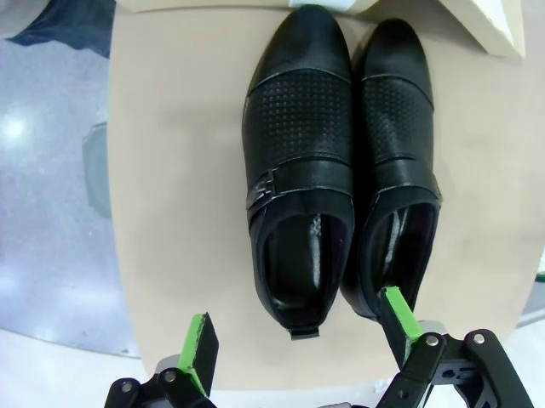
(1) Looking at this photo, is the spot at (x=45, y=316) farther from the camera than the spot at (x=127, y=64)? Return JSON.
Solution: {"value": true}
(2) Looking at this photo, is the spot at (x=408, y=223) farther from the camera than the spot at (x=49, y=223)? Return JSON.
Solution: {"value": false}
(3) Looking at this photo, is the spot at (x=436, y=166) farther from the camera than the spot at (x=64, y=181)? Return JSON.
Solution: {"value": false}
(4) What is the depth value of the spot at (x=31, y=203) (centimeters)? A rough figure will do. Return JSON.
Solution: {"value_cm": 113}
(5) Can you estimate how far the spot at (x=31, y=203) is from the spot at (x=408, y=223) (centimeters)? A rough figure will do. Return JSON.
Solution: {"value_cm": 154}
